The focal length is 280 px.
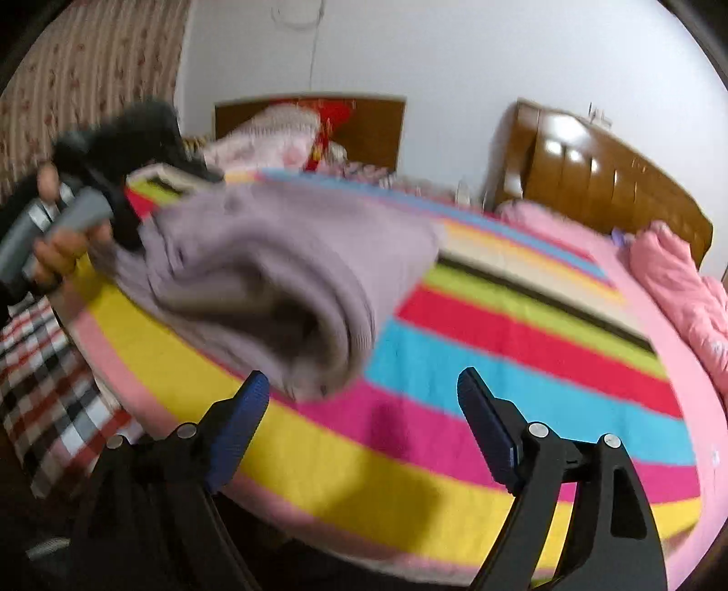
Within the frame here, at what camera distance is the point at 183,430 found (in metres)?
0.068

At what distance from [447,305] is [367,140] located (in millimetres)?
1562

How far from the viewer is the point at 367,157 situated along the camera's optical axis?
60.89 inches

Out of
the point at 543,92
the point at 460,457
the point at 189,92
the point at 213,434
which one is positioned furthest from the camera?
the point at 189,92

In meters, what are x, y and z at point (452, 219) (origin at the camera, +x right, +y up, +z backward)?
(0.153, 0.144, -0.464)

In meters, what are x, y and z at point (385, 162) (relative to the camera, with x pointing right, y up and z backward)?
(0.124, 0.824, -1.534)

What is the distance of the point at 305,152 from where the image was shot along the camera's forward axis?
1.185m

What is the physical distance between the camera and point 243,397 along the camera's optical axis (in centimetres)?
9.0

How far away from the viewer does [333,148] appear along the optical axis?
4.881 ft

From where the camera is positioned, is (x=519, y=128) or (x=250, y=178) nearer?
(x=250, y=178)

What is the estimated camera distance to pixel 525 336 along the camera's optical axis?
23.4 cm

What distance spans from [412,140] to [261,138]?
84.0 cm

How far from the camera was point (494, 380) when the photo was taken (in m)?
0.187

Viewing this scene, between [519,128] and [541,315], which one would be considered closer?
[541,315]

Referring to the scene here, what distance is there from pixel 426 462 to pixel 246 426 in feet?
0.342

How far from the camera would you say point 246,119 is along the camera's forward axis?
1590mm

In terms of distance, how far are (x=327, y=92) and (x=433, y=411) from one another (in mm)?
1853

